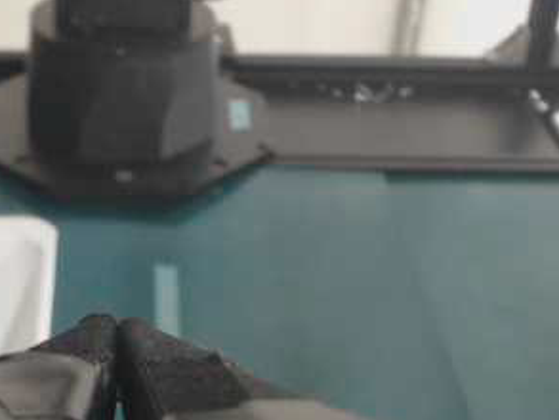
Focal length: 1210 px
Is the distance from the camera to the spot at (386, 388) greater than the distance to the spot at (453, 239)? True or false?
false
Tell me: the spot at (434, 62) or the spot at (361, 233), which is nearer the camera?
the spot at (361, 233)
How far does the camera sit from the spot at (462, 319)? Give it in centimeters.
71.3 centimeters
Measure the spot at (386, 388) to the spot at (361, 233), straight line. Give it in centimeters.
16.4 centimeters
For this image, determine the depth of the spot at (355, 111). Give it in centimeters.
94.7 centimeters
What is the distance between the camera and the spot at (538, 191)? Give it in centimeters.
86.7 centimeters
